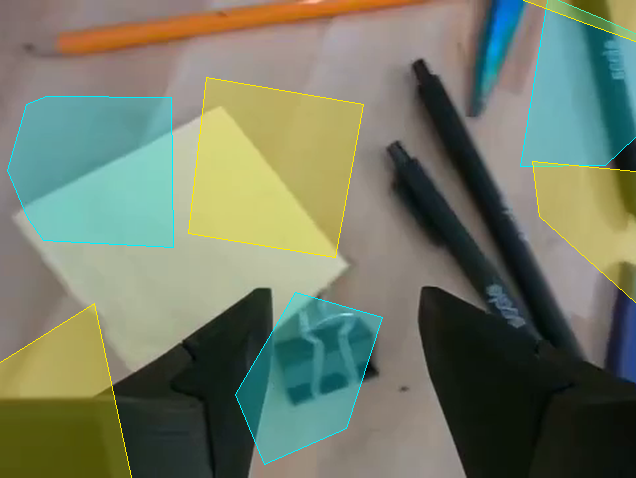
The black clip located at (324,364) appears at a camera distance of 0.140 metres.
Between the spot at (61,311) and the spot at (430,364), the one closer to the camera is the spot at (430,364).
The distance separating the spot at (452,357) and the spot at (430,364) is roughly 0.014 metres.
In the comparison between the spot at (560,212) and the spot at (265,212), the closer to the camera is the spot at (265,212).
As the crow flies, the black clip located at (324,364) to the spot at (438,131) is 0.097 metres.
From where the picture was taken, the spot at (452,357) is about 0.087 metres away.
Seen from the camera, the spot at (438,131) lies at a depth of 0.167 metres.
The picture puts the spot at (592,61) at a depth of 0.188 metres.
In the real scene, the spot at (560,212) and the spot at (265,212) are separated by 0.120 metres, point to point.
